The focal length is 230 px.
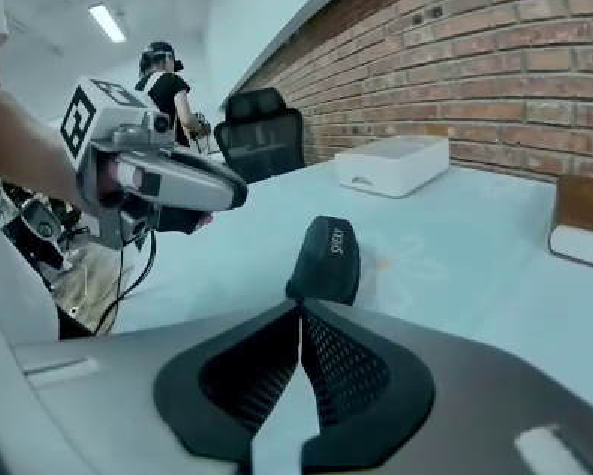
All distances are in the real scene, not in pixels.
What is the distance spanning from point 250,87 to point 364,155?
213.4 cm

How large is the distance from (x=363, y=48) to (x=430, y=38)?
300 mm

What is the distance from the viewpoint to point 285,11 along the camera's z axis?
2.436ft

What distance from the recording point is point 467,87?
0.414 metres

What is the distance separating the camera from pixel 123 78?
2.828 metres

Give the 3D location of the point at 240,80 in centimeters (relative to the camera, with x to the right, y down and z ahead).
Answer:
(-56.6, -149.4, 182.4)

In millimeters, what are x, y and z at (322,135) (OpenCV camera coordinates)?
(143, -556, 1149)

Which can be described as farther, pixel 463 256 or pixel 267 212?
pixel 267 212

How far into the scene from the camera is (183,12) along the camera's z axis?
7.731ft

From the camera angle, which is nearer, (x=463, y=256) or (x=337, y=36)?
(x=463, y=256)

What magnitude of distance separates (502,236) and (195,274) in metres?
0.460

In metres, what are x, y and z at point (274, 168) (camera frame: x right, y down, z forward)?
(-0.123, -0.379, 1.210)

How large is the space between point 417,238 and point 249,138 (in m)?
1.075

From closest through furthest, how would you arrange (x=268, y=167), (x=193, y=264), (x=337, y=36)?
(x=193, y=264) → (x=337, y=36) → (x=268, y=167)

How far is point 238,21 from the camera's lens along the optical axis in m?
1.286

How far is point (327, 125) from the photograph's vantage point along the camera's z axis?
1.068 metres

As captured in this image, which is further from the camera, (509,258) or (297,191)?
(297,191)

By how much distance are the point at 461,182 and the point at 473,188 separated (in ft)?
0.141

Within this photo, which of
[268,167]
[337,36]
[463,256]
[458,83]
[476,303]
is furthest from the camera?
[268,167]

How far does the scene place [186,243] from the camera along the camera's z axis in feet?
1.463

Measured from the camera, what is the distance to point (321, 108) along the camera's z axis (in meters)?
1.052

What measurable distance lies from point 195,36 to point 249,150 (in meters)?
3.952

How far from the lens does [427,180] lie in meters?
0.457
